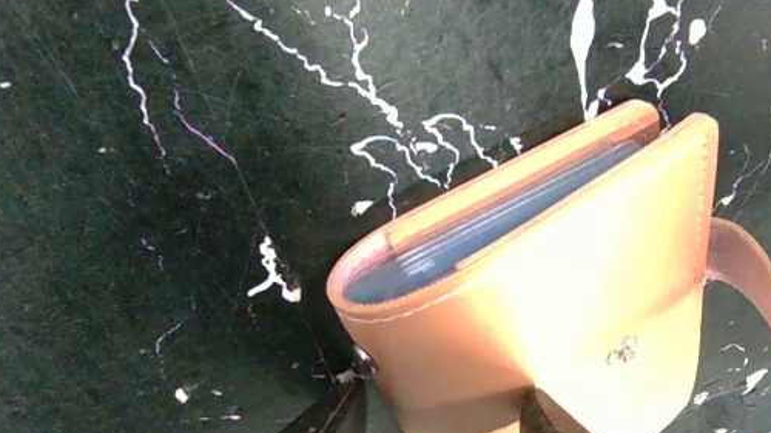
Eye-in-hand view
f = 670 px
- Is the arm lined up on the wallet seen at (x=525, y=287), give or take 0.02 metres?
- Nope
